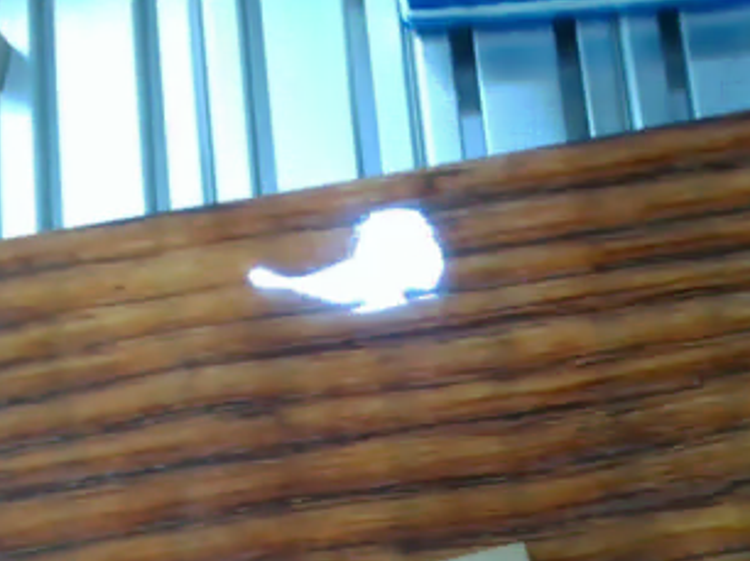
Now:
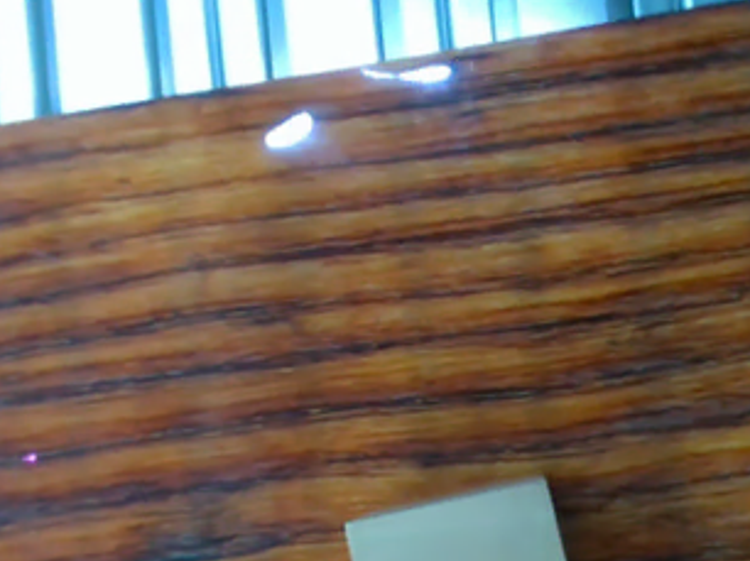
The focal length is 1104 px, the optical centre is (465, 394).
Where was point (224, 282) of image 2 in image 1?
[211, 379]
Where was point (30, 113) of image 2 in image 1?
[32, 230]
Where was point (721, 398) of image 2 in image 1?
[690, 480]
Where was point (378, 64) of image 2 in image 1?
[357, 181]
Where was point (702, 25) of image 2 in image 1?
[652, 143]
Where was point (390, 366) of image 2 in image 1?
[371, 456]
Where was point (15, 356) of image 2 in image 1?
[6, 454]
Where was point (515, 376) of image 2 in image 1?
[491, 462]
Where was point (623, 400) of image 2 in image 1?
[596, 484]
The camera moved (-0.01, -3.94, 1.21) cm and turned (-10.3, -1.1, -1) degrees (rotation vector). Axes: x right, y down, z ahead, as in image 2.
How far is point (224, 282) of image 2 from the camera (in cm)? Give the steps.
Match in image 1: (211, 379)
Lens distortion: small
Corrected for the turn = (211, 379) rotated by (10.3, 1.1, 1) degrees = (231, 174)
Shift in y = 174 - 282 = -108 px
Pixels from centre = 174 - 394 = -220 px
Depth = (focal length * move down - pixels from centre * move ahead) / shift = (1104 * (-3.94) - (-220) * 1.21) / (-108) = (-4349.76 - (-266.2)) / (-108) = -4083.56 / (-108) = 37.8 cm
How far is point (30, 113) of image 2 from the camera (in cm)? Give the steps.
Match in image 1: (32, 230)
Lens distortion: small
Corrected for the turn = (32, 230) rotated by (10.3, 1.1, 1) degrees = (42, 14)
Shift in y = 14 - 113 = -99 px
Pixels from centre = 14 - 394 = -380 px
Depth = (focal length * move down - pixels from centre * move ahead) / shift = (1104 * (-3.94) - (-380) * 1.21) / (-99) = (-4349.76 - (-459.8)) / (-99) = -3889.96 / (-99) = 39.3 cm
